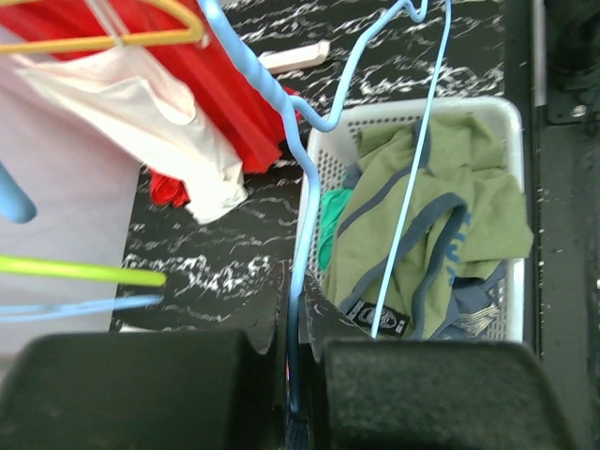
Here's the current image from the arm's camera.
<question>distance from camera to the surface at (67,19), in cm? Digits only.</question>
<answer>45</answer>
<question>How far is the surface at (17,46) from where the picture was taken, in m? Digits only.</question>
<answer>0.42</answer>
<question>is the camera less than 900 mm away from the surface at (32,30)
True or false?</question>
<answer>true</answer>
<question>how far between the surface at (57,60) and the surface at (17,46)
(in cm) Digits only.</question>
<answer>4</answer>
